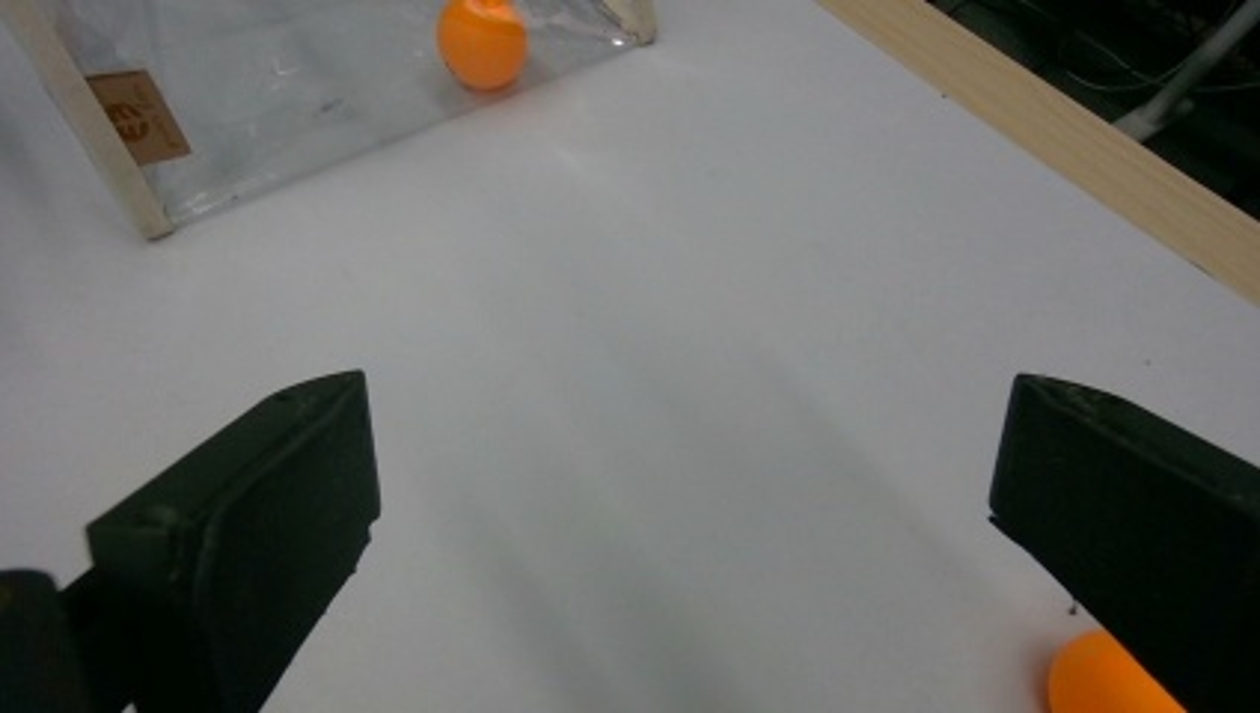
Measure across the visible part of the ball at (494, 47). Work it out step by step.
Real span ≈ 3.9 cm
Edge pixels: (438, 47), (527, 47)
Apparent span = 527 − 438 = 89 px
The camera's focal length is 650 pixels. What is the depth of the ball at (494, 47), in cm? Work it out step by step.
Distance = focal length × real span ÷ apparent span = 650 × 3.9 ÷ 89 = 28.5 cm
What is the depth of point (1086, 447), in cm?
7.6
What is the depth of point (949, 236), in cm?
28.4
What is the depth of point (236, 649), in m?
0.059
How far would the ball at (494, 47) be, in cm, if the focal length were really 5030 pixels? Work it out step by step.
Distance = focal length × real span ÷ apparent span = 5030 × 3.9 ÷ 89 = 220.4 cm
